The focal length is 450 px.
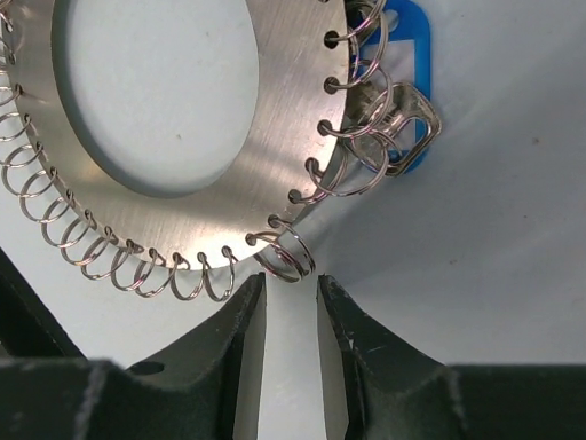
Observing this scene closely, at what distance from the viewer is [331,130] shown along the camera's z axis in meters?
0.126

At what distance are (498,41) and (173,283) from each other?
0.450 ft

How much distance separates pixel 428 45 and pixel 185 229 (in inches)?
3.91

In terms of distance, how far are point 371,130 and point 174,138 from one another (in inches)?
2.84

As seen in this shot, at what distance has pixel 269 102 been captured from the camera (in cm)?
13.2

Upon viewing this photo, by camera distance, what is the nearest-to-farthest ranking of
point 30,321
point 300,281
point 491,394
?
point 491,394 → point 300,281 → point 30,321

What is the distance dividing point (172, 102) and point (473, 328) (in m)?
0.125

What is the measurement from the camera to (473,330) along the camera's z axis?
138 mm

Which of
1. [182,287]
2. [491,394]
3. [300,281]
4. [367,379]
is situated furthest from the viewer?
[182,287]

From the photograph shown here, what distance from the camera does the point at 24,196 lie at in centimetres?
19.2

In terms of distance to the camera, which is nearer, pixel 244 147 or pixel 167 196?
pixel 244 147

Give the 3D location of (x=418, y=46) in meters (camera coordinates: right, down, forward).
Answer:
(0.034, -0.048, 0.123)

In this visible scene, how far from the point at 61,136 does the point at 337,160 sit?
0.111 metres

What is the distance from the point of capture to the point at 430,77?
125 millimetres

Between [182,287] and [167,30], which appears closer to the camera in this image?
[167,30]

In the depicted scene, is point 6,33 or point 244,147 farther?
point 6,33

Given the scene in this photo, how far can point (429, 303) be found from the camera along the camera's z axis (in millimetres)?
141

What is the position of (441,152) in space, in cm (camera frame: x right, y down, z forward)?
(4.3, -1.9, 12.9)

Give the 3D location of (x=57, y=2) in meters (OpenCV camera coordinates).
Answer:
(-0.084, -0.077, 0.160)

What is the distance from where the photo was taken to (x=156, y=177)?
16.7cm

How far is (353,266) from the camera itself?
5.81 inches

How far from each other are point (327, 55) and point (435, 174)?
0.150ft

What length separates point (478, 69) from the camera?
0.120m
